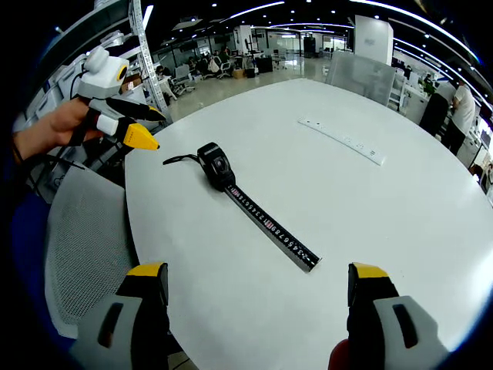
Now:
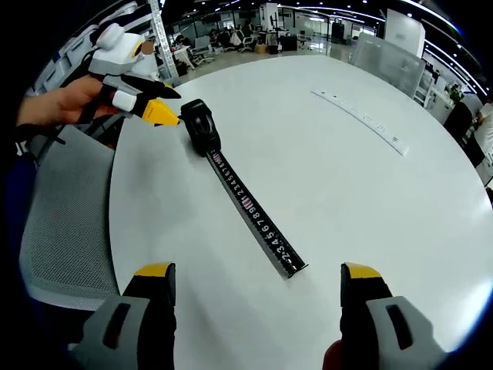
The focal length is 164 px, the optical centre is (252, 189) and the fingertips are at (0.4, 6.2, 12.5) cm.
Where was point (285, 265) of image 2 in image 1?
[306, 262]
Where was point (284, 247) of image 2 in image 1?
[302, 250]
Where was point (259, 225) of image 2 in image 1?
[281, 238]
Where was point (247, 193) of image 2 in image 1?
[267, 217]
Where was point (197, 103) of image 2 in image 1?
[213, 147]
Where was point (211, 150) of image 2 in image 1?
[228, 186]
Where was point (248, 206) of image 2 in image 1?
[270, 226]
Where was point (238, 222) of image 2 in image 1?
[264, 239]
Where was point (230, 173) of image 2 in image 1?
[250, 203]
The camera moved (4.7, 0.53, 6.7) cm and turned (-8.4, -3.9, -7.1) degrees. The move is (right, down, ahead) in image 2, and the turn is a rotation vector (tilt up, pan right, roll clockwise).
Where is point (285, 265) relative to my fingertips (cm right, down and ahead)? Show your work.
In image 1: (306, 262)
Lens distortion: too large to triangulate
Estimated depth: about 15.5 cm
Right of the camera: about 3.5 cm
Down from the camera: about 7.9 cm
From the fingertips = (right, down, depth) - fingertips = (3.5, 7.9, 15.5) - (0.4, 6.2, 12.5) = (3.1, 1.7, 3.0) cm
Between the fingers? no
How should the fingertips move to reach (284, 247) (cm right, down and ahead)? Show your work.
In image 1: (302, 250)
Lens distortion: too large to triangulate
Estimated depth: about 16.7 cm
Right of the camera: about 3.5 cm
Down from the camera: about 6.2 cm
From the fingertips = (right, down, depth) - fingertips = (3.5, 6.2, 16.7) - (0.4, 6.2, 12.5) = (3.1, 0.0, 4.2) cm
Between the fingers? no
